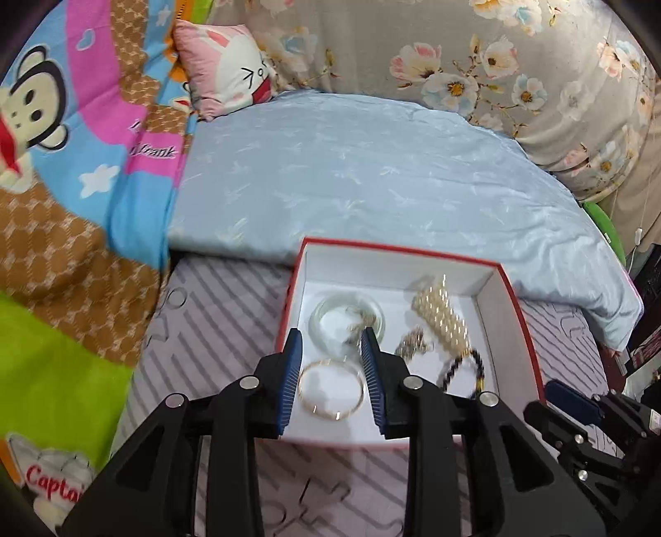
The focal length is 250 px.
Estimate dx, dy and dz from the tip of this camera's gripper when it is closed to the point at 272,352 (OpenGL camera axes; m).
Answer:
(-0.054, -0.043, -0.095)

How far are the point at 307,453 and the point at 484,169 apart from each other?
697 mm

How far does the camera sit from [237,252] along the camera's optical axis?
0.276m

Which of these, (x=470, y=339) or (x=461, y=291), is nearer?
(x=470, y=339)

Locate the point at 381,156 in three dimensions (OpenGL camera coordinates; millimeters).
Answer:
(101, 221, -463)

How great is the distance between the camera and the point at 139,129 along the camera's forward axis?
0.954ft

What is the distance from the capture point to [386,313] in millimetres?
270

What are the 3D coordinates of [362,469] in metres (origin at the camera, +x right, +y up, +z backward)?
(0.026, -0.165, -0.161)

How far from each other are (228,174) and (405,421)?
40.0 cm

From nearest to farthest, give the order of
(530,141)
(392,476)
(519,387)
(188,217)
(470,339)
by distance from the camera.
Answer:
(392,476), (519,387), (470,339), (188,217), (530,141)

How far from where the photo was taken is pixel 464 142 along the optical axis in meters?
0.653

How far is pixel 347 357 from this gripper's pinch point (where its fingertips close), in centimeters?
10.8

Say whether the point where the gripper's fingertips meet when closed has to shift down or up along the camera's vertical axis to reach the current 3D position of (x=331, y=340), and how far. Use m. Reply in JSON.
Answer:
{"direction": "down", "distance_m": 0.031}

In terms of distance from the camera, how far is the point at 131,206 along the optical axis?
258 mm

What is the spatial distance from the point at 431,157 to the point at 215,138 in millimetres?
487

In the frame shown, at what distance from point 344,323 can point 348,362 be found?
0.043 meters

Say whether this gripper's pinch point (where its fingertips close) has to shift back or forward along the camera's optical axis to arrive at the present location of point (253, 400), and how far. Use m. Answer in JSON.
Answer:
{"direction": "back", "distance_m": 0.061}

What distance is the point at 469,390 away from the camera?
0.690ft

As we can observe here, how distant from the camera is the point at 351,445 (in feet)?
0.575

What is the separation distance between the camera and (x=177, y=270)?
10.80 inches

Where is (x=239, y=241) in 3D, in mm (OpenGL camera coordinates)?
(-102, 31, -272)

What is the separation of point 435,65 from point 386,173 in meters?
0.658

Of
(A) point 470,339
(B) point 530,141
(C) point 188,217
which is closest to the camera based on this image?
(A) point 470,339

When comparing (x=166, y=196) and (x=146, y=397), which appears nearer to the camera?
(x=146, y=397)

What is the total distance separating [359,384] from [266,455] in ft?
0.349

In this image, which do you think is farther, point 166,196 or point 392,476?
point 166,196

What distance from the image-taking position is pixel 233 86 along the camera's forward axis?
55.0 cm
